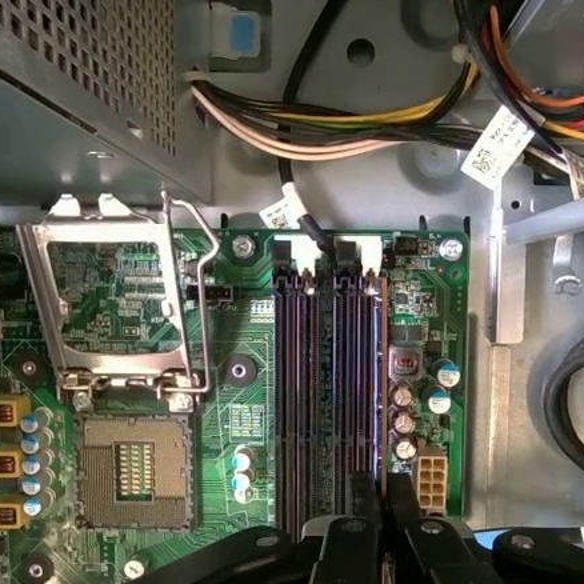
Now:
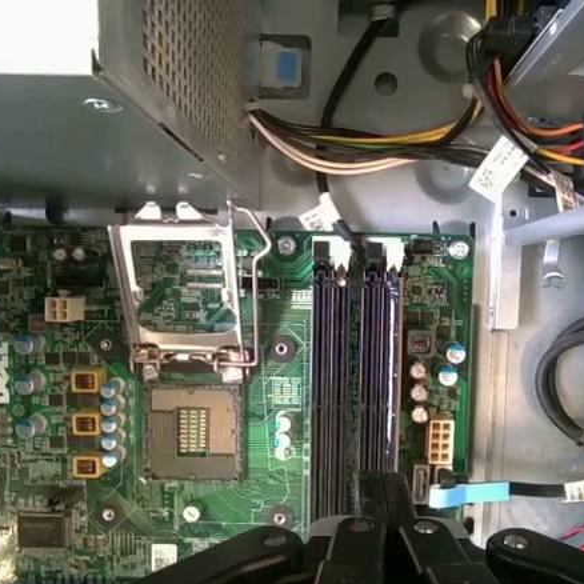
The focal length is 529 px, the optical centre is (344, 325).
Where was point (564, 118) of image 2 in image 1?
[577, 87]
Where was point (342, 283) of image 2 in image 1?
[309, 291]
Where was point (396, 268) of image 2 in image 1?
[374, 272]
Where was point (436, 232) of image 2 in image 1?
[423, 229]
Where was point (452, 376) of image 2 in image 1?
[445, 402]
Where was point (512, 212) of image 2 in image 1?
[514, 203]
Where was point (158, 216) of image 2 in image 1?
[76, 212]
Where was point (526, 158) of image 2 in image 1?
[531, 134]
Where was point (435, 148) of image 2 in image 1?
[420, 127]
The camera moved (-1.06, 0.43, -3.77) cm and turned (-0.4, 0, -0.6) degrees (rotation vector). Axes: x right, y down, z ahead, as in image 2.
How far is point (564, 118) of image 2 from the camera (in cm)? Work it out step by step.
Match in image 1: (577, 87)
Lens distortion: small
Without the rotation = (577, 87) rotated by (0.4, 0, 0.6) degrees = (580, 85)
Shift in y = 85 - 118 = -33 px
Pixels from centre = 85 - 325 = -240 px
Depth = (focal length · move down - pixels from centre · move ahead) / shift = (529 · 0.43 - (-240) · (-3.77)) / (-33) = (227.47 - 904.8) / (-33) = -677.33 / (-33) = 20.5 cm
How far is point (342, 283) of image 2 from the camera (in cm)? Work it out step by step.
Match in image 1: (309, 291)
Lens distortion: small
Without the rotation = (309, 291) rotated by (0.4, 0, 0.6) degrees = (309, 287)
Shift in x = 309 - 342 = -33 px
Pixels from centre = 309 - 344 = -35 px
Depth = (focal length · move right - pixels from centre · move ahead) / shift = (529 · (-1.06) - (-35) · (-3.77)) / (-33) = (-560.74 - 131.95) / (-33) = -692.69 / (-33) = 21.0 cm
